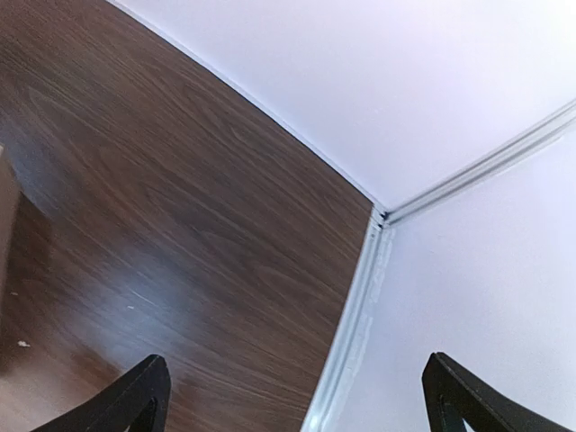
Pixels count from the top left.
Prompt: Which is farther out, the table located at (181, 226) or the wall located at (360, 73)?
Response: the wall

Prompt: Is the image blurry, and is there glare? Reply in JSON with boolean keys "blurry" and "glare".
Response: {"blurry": true, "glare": true}

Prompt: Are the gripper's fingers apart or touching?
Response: Apart

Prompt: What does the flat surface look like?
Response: Dark brown wood grain

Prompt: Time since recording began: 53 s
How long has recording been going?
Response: 53 s

